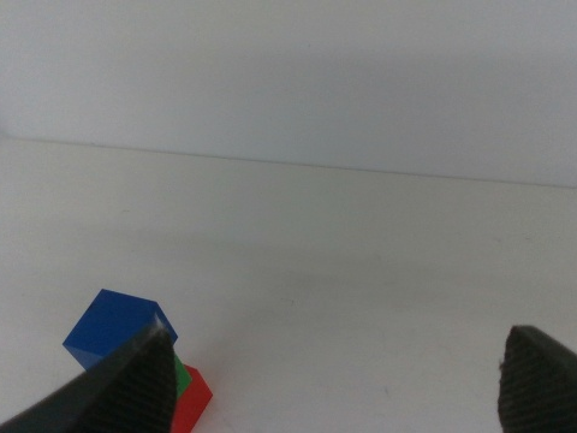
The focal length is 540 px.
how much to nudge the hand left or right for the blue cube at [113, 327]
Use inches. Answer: Probably 5.9 in to the left.
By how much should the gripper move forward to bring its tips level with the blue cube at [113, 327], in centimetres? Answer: 24.0 cm more.
